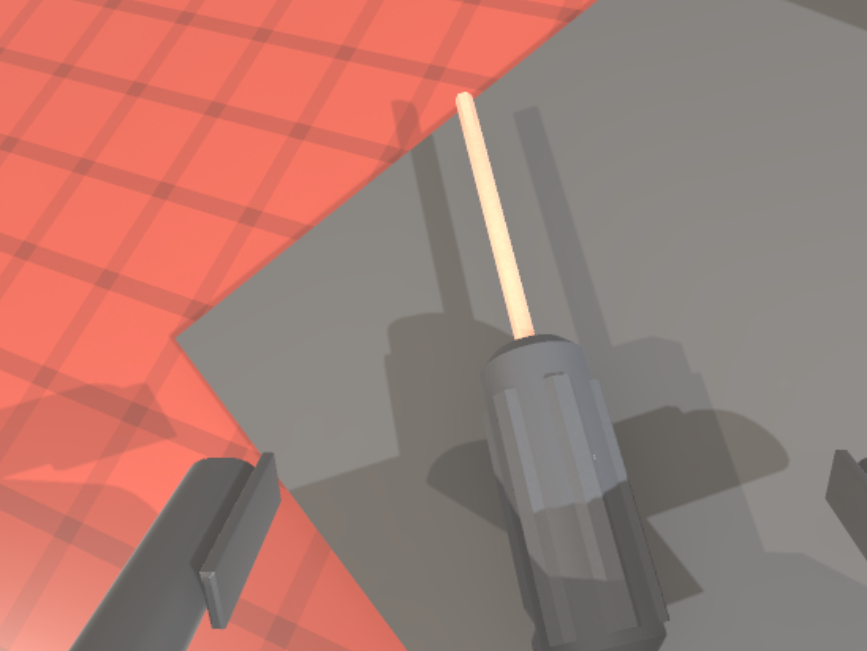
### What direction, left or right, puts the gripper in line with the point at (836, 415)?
From what I can see, right.

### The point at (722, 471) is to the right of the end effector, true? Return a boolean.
True

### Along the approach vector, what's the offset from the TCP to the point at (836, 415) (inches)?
Looks like 0.8 inches.

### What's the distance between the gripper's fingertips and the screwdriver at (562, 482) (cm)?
My estimate: 0.2 centimeters.

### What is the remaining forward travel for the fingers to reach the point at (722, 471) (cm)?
About 1.5 centimeters along the axis.

